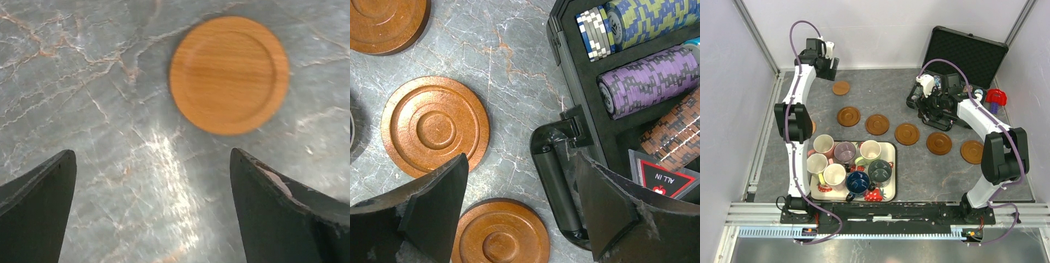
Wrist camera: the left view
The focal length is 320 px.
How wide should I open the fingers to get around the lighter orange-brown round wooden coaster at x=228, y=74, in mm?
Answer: 90 millimetres
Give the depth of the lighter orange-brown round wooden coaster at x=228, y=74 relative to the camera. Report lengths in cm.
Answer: 24.3 centimetres
